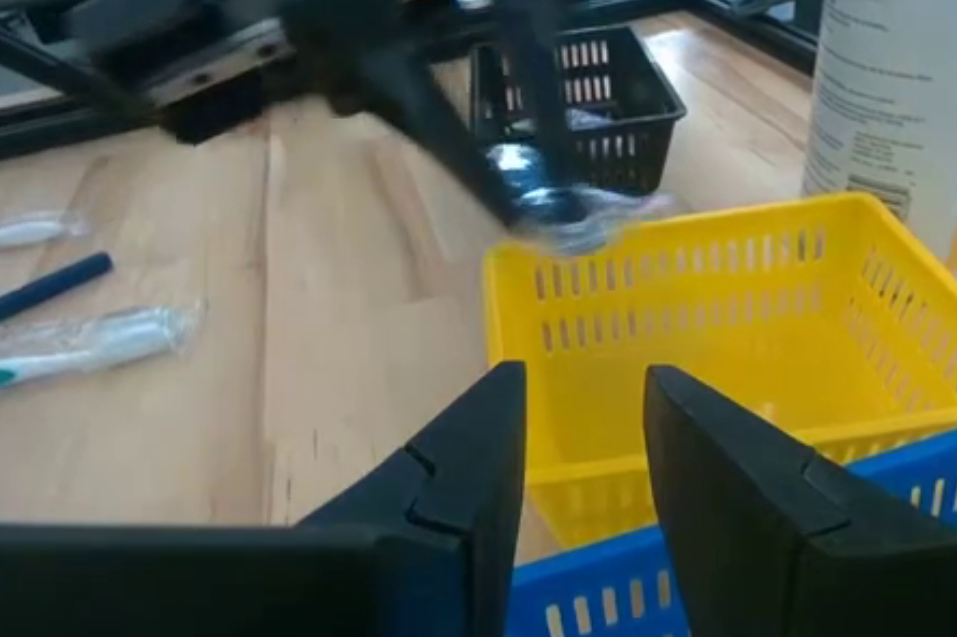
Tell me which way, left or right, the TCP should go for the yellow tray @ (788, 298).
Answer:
Right!
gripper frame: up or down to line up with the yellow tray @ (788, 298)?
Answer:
The gripper should go down.
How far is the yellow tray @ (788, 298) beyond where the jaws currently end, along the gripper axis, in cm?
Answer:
The yellow tray @ (788, 298) is 17.0 centimeters ahead.
